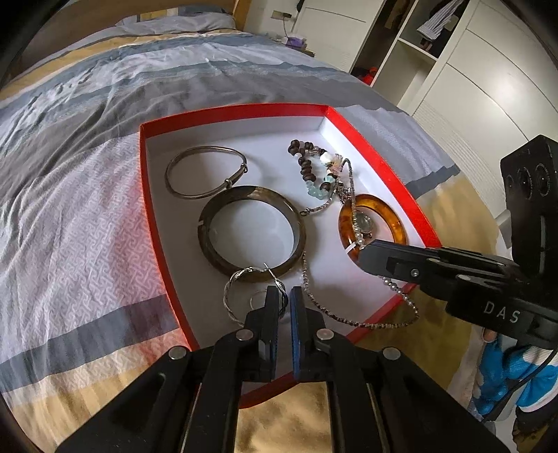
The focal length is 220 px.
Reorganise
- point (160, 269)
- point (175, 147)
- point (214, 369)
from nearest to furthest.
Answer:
point (214, 369) < point (160, 269) < point (175, 147)

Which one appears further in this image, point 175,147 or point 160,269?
point 175,147

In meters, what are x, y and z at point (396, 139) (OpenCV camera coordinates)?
(0.195, -0.168, 0.306)

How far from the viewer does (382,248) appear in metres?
0.122

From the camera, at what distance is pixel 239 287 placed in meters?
0.132

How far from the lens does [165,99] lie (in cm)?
21.5

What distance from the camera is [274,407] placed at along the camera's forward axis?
0.097 m

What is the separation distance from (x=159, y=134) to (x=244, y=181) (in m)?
0.089

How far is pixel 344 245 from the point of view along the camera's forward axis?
6.51 inches

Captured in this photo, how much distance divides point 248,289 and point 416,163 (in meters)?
0.319

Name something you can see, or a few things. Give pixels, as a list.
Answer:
- blue-and-white glove (493,367)

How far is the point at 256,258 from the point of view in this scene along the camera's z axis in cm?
14.5

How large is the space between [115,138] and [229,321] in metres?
0.223

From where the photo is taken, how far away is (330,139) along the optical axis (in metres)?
0.235

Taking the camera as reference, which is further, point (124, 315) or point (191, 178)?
point (191, 178)

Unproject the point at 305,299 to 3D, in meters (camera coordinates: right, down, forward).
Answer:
(0.015, 0.042, 0.141)

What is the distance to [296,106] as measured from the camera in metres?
0.201

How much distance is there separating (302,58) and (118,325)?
0.782 m
